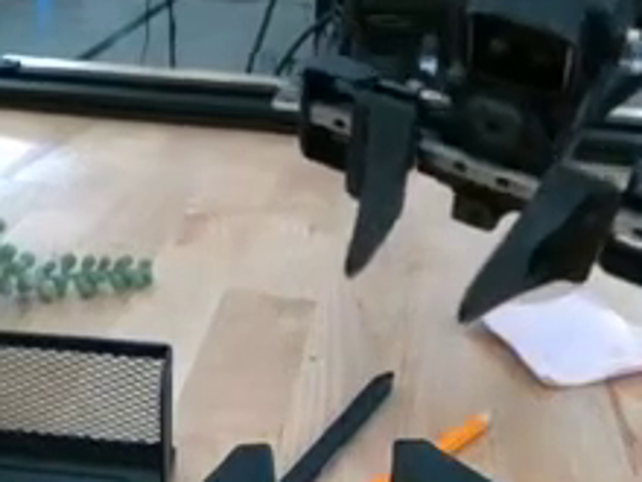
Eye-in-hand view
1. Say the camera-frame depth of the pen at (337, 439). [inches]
roughly 14.9 inches
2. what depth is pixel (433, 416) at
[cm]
roughly 40.3 centimetres
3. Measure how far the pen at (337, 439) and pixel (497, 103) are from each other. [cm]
roughly 15.9 centimetres
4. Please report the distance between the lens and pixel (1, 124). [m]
roughly 0.739 metres
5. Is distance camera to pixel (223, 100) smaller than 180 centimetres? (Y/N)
Y
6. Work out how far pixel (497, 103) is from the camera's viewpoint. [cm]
roughly 41.6 centimetres
